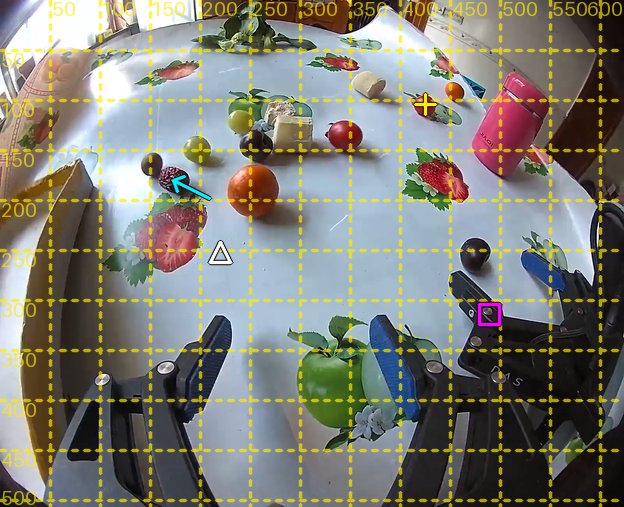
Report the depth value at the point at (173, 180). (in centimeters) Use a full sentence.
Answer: In camera coordinates, the point at (173, 180) has a depth of 16.9 cm.
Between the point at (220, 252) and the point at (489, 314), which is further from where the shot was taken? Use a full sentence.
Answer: Of the point at (489, 314) and the point at (220, 252), the more distant from the viewpoint is the point at (220, 252).
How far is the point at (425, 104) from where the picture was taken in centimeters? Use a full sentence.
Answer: From where the picture was taken, the point at (425, 104) is about 24.0 cm away.
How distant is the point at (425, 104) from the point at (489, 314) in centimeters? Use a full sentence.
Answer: The point at (489, 314) and the point at (425, 104) are 27.7 cm apart.
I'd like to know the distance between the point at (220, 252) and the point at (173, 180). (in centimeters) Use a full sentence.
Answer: As the crow flies, the point at (220, 252) to the point at (173, 180) is 7.7 cm.
